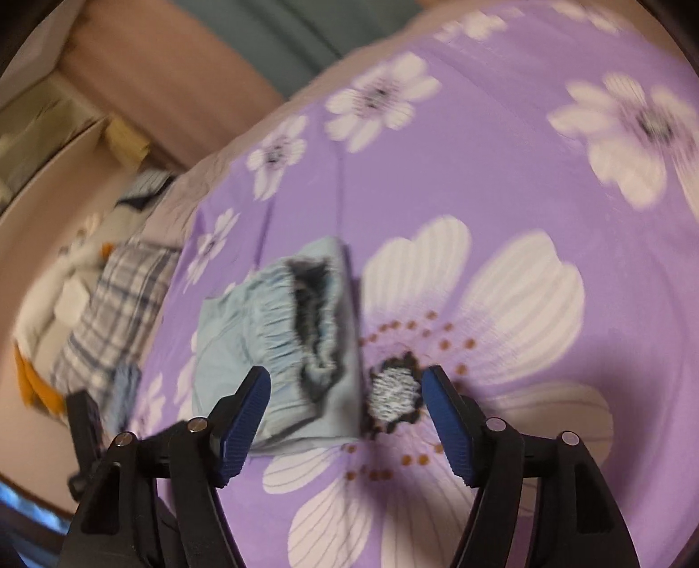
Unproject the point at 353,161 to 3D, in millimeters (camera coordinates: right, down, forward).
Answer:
(6, -171, 358)

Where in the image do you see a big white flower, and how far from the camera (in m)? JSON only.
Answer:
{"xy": [395, 389], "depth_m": 0.137}

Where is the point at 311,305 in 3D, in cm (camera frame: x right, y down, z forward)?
(-2.6, 1.5, 18.7)

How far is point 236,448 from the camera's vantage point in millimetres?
70

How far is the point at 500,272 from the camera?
136mm

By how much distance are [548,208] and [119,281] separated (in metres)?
1.133

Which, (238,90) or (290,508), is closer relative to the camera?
(290,508)

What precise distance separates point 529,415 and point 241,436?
111 mm

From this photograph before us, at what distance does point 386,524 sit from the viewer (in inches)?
3.67

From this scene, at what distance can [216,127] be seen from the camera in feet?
3.960

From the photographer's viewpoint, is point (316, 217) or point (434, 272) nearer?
point (434, 272)

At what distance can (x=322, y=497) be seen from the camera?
4.81 inches

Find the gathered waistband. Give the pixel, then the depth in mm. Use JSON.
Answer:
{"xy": [282, 323], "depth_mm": 173}

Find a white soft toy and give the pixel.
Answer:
(54, 294)

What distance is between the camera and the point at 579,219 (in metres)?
0.114

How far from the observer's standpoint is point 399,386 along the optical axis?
0.447ft

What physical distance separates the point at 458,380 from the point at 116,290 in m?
1.068

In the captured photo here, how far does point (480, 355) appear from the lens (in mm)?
118

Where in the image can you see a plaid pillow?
(112, 313)

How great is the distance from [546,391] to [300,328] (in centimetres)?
14.2
